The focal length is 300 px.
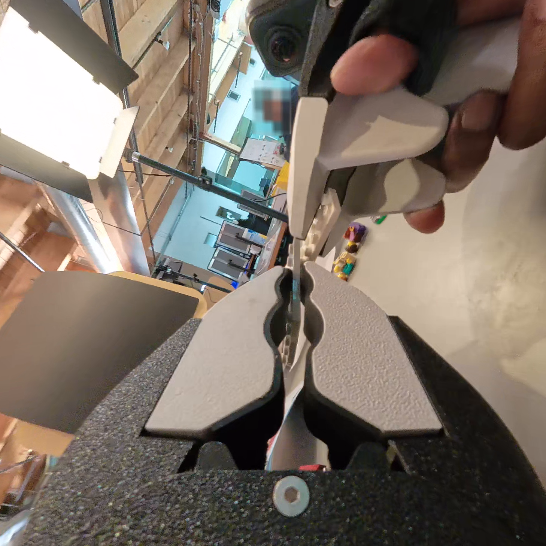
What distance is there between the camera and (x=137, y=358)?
573mm

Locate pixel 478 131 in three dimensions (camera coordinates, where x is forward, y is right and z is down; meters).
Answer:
(0.131, 0.092, -0.062)

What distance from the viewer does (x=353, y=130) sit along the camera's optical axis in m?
0.123

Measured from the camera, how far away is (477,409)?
0.062 m

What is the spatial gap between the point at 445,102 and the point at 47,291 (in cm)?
79.8

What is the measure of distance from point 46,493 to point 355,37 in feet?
0.506

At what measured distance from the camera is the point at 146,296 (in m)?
0.628

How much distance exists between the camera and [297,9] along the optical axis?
0.187 m

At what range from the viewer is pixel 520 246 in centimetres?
14.8

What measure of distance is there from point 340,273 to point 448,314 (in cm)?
18.0

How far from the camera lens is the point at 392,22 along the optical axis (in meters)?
0.104

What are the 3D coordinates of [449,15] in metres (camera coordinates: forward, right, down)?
(0.104, 0.061, -0.087)

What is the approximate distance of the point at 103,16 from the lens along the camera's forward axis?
3.539m

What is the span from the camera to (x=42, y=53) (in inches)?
25.25

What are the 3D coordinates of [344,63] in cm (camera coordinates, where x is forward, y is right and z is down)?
(11.2, 2.7, -7.5)

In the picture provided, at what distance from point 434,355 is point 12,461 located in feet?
23.785

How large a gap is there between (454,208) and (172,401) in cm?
22.4

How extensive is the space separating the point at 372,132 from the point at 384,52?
2.5cm
